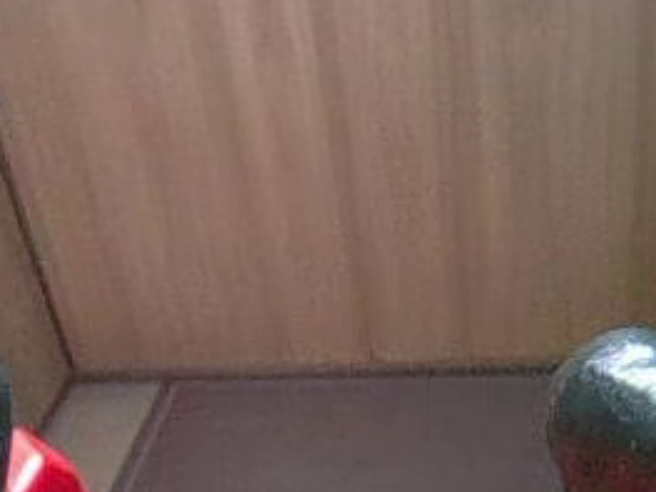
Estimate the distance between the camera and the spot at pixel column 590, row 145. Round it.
around 1.2 metres
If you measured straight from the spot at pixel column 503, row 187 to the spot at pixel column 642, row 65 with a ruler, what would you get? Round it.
around 0.2 metres
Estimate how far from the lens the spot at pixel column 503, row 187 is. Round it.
around 1.3 metres
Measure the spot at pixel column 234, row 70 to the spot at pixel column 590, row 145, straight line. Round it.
around 0.4 metres
